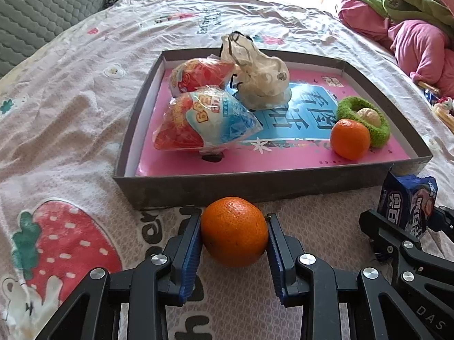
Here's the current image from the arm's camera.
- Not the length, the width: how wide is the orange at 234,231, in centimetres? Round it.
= 3
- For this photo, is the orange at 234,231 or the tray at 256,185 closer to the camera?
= orange
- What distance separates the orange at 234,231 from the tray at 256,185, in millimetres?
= 48
